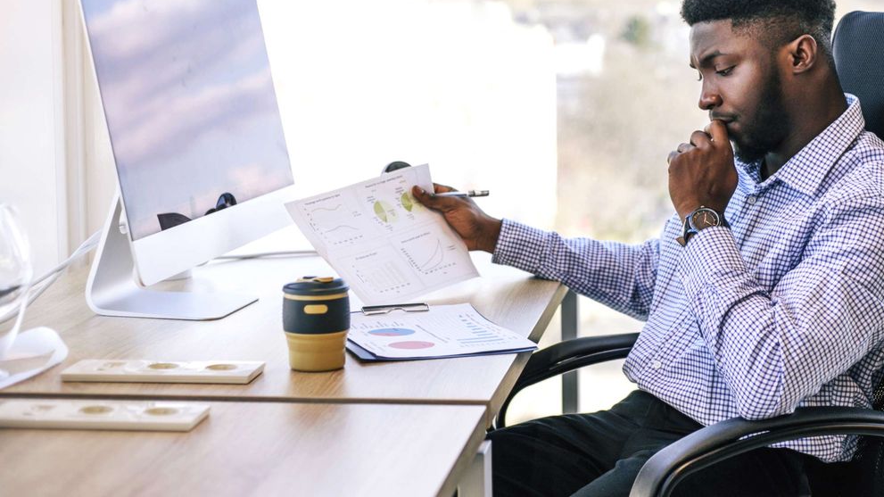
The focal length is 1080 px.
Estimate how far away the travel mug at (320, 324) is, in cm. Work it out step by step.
Edges: (316, 275), (316, 373)
True size: about 11.8 cm
Size in the image = 373 - 275 = 98 px
Depth = focal length * true size / size in the image = 1080 * 11.8 / 98 = 130.0 cm
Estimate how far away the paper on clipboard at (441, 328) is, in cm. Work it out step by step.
Edges: (346, 348), (525, 336)
True size: about 24.6 cm
Size in the image = sqrt((525 - 346)^2 + (348 - 336)^2) = 179 px
Depth = focal length * true size / size in the image = 1080 * 24.6 / 179 = 148.4 cm
